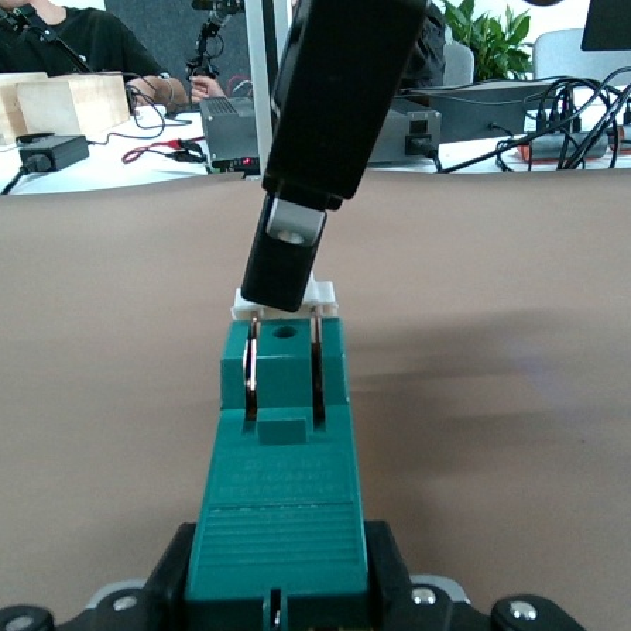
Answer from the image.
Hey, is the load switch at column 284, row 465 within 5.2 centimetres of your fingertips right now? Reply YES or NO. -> YES
